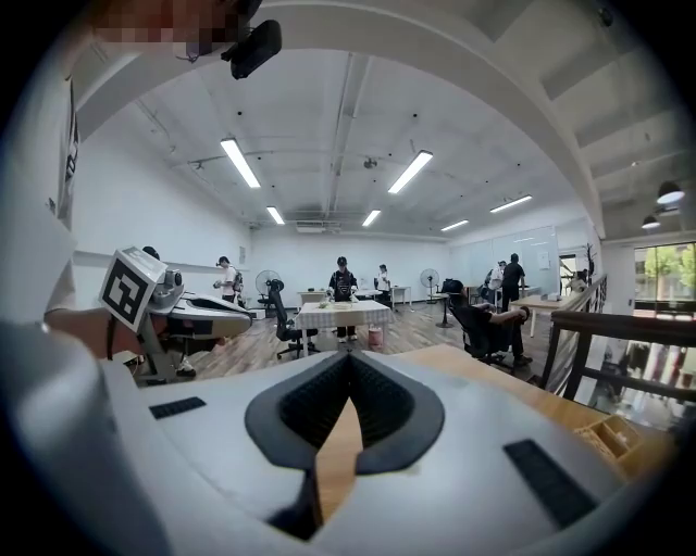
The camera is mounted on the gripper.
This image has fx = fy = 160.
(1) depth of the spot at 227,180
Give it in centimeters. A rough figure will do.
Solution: Approx. 302 centimeters.
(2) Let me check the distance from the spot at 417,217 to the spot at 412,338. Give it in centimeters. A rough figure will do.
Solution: Approx. 533 centimeters.
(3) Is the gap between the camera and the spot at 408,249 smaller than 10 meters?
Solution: Yes.
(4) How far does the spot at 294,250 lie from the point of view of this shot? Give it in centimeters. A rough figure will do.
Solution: Approx. 599 centimeters.
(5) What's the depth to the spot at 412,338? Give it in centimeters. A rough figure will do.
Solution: Approx. 304 centimeters.
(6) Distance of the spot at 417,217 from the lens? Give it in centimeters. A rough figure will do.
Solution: Approx. 655 centimeters.
